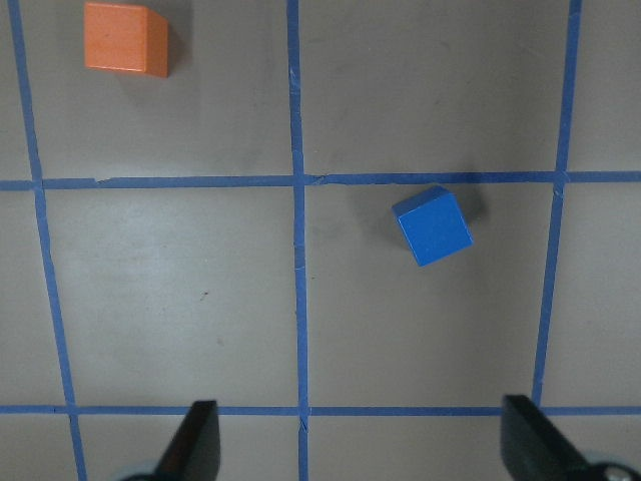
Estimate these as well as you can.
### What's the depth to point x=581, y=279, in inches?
17.5 in

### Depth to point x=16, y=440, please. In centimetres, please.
50.5 cm

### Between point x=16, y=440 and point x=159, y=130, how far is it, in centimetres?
37.8 cm

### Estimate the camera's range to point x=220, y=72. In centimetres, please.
41.0 cm

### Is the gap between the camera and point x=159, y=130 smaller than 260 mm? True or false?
false

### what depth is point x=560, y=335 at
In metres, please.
0.459 m

